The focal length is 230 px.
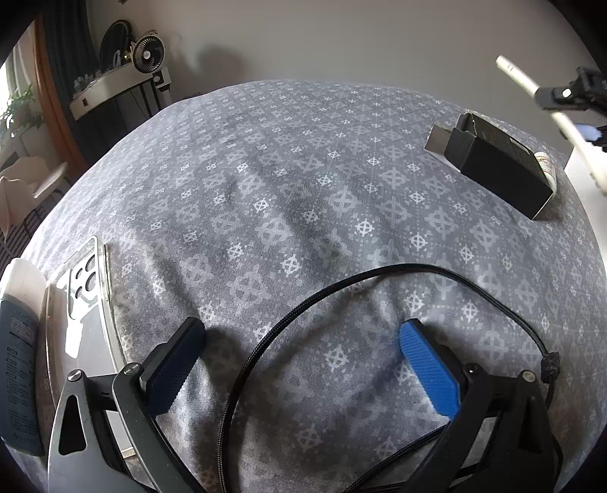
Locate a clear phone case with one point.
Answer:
(85, 280)

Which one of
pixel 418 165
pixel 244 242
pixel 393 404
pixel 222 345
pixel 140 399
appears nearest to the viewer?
pixel 140 399

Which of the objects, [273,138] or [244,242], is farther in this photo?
[273,138]

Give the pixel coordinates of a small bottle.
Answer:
[546, 167]

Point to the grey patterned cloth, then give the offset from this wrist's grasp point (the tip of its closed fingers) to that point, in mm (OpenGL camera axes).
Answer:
(288, 182), offset (-8, 85, -33)

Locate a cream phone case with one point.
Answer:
[519,77]

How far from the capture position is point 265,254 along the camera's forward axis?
0.422 ft

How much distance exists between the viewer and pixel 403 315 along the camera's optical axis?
0.352 ft

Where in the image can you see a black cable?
(374, 273)

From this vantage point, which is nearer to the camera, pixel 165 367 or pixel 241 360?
pixel 165 367

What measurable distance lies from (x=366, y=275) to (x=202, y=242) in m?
0.099

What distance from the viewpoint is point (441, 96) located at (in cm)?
69.1

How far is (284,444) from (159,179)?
0.231m

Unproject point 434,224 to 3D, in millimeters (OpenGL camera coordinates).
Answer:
(86, 17, -131)

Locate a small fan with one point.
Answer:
(146, 57)

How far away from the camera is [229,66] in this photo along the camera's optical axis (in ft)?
2.900

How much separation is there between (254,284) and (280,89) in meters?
0.356

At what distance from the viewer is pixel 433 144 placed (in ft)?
0.627

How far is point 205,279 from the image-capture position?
12.4 centimetres

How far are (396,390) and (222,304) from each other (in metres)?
0.098

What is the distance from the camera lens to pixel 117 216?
16.0 cm

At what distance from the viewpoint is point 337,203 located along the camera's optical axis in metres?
0.148

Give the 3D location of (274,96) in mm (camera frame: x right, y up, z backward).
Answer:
(-40, 243, -306)
